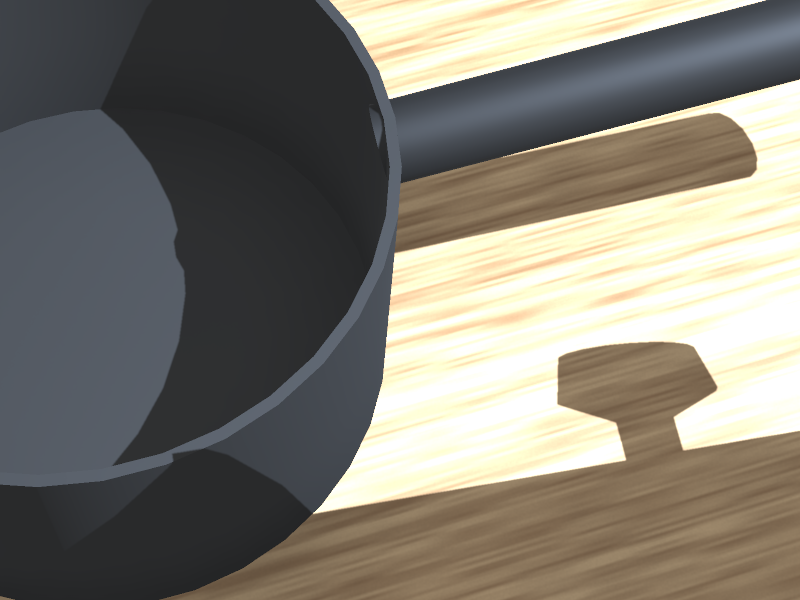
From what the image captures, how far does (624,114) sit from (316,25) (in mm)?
87

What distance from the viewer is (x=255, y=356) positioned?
53.5cm

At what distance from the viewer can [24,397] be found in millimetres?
527

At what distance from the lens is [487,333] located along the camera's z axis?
0.545 metres

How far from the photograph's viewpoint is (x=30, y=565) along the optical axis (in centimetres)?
47.0

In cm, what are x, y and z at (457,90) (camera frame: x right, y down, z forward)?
(1.5, -5.3, 46.8)

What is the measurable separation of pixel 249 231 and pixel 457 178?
2.65 inches

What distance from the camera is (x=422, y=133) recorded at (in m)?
0.465

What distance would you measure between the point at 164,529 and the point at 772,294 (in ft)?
0.672

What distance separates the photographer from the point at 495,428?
1.740 ft

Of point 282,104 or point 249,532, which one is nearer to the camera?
point 249,532

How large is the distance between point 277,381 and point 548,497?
0.279ft

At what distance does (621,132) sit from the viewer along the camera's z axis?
57.9 centimetres

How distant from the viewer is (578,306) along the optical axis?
0.550 m

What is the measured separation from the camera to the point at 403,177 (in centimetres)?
47.2

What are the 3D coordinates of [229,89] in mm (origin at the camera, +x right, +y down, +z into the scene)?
(-51, -63, 552)

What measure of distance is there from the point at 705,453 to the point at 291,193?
14.7 cm

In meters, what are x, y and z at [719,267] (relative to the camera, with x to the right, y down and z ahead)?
(0.097, -0.010, 0.557)

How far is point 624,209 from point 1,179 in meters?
0.192

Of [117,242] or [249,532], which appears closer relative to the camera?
[249,532]
